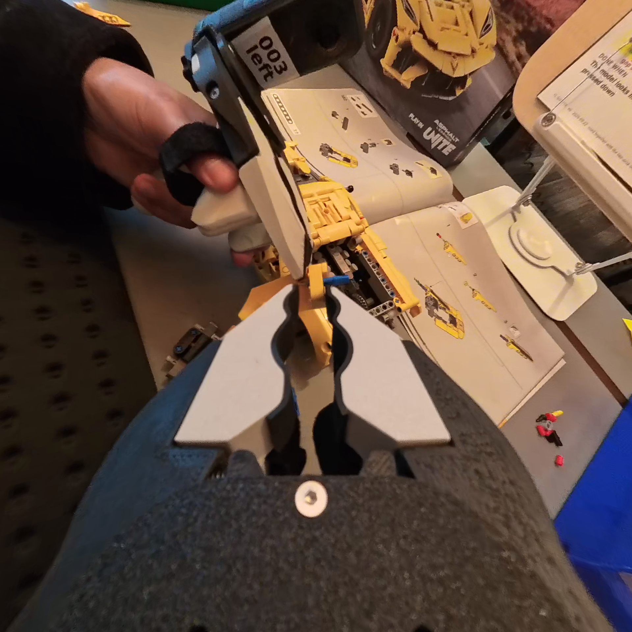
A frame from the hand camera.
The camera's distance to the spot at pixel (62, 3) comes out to 16.6 centimeters.
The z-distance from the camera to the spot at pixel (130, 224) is 24.9 centimeters.
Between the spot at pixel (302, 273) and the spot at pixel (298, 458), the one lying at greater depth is the spot at pixel (298, 458).
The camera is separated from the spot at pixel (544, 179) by 204.7 centimeters.
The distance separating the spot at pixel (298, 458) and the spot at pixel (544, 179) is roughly 281.0 centimeters.
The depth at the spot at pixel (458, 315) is 31.9 centimeters.
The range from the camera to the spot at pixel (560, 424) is 30.0 centimeters.
